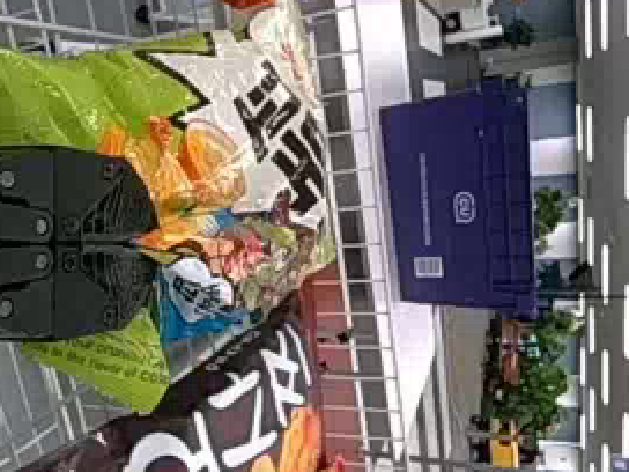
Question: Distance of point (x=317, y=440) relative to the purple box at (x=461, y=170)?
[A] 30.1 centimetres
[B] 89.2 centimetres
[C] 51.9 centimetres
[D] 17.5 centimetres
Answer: [B]

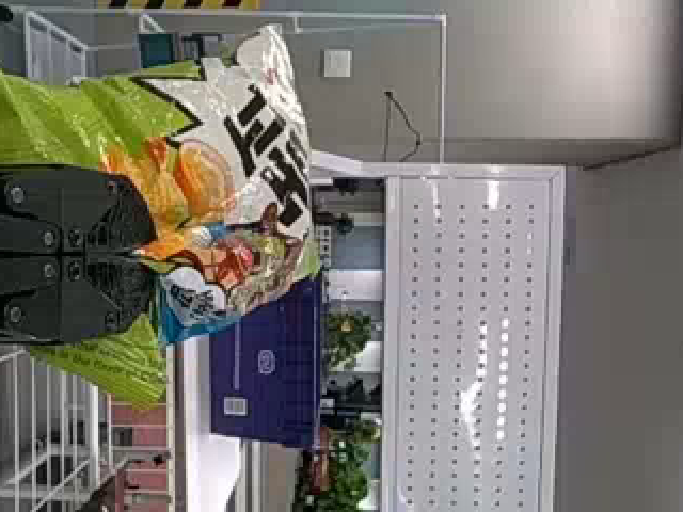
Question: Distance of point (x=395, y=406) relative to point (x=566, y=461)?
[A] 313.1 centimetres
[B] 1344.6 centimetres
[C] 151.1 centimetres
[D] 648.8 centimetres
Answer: [A]

